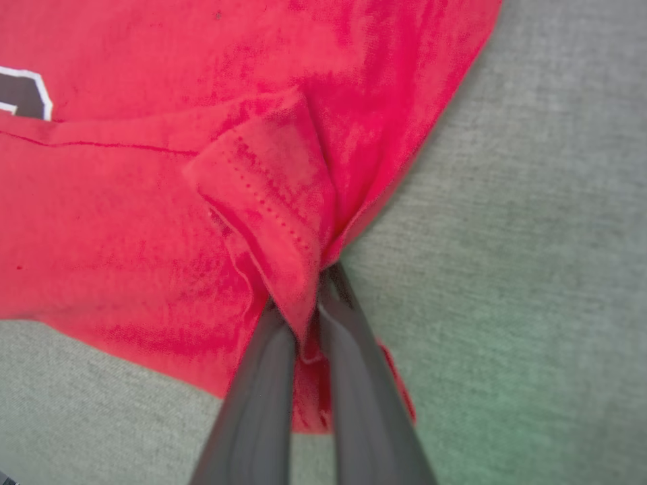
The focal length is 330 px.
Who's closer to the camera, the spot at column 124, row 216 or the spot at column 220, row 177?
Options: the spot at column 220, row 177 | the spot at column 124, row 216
the spot at column 220, row 177
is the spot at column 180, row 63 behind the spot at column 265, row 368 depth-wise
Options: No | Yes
Yes
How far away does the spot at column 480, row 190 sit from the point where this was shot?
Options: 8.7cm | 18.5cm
8.7cm
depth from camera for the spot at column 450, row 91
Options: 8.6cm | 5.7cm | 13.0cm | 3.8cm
8.6cm
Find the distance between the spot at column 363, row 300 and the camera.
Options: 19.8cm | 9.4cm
9.4cm
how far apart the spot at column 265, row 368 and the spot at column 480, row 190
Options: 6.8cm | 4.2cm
6.8cm
